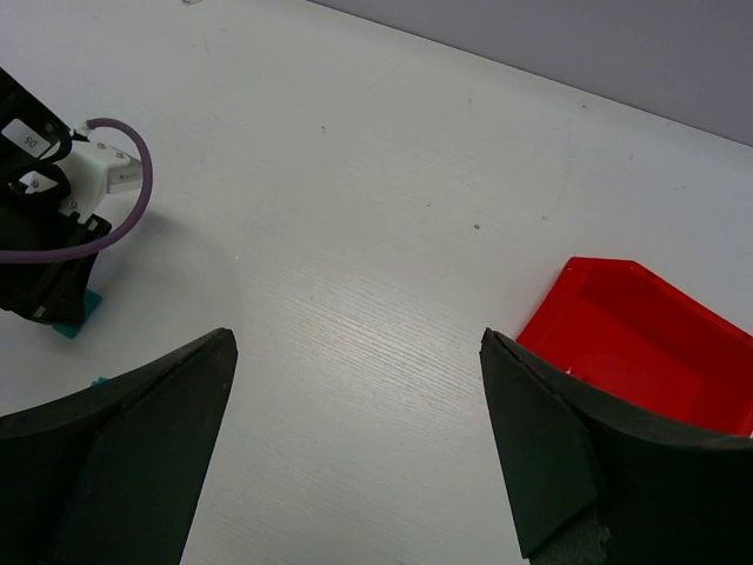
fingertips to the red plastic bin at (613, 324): 0.39 m
